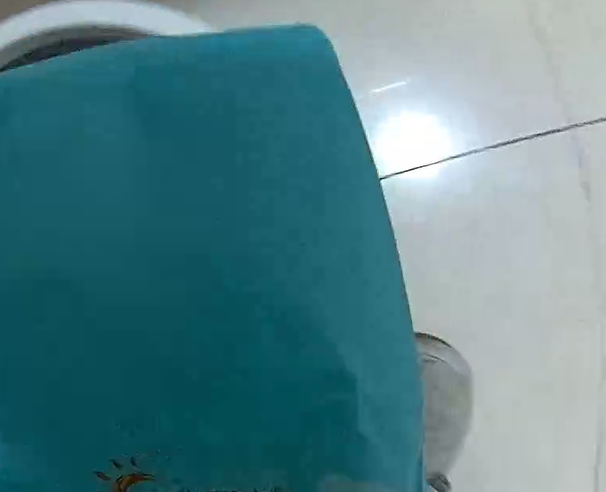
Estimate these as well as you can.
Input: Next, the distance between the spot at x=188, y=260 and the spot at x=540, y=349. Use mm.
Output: 466
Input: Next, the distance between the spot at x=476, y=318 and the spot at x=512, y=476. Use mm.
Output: 199
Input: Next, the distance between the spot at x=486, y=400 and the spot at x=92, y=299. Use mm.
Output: 467
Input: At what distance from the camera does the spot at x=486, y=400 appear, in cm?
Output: 45.0
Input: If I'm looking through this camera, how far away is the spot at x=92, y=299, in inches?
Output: 2.4
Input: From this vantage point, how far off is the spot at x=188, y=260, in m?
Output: 0.061
